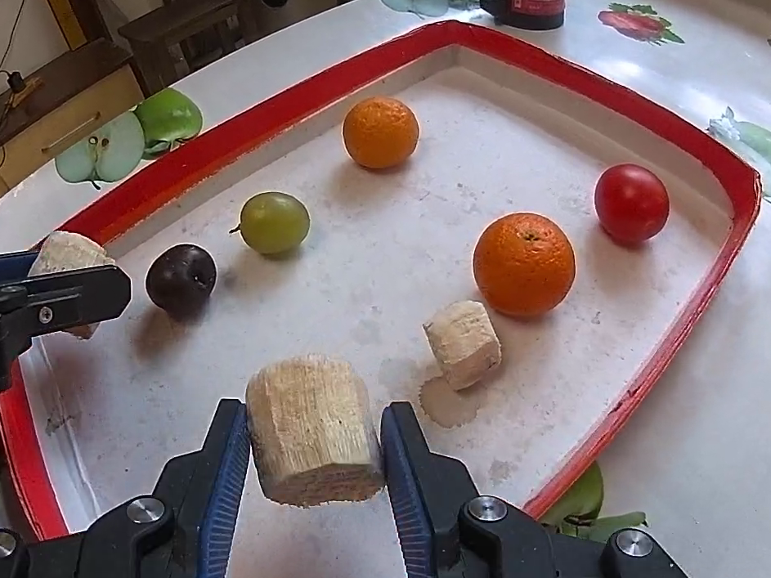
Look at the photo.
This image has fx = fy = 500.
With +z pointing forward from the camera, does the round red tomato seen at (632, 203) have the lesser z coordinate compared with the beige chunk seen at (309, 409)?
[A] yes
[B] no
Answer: [B]
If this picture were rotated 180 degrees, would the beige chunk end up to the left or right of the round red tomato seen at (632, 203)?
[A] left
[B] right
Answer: [B]
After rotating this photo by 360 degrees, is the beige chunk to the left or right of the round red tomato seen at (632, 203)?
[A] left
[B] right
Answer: [A]
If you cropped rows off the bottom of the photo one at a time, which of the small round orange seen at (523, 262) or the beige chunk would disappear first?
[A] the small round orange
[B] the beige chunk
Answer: [B]
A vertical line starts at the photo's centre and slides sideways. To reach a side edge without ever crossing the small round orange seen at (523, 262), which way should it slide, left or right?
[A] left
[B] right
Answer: [A]
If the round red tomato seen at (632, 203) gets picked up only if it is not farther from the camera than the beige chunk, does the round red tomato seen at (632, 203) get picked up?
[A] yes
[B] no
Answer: [B]
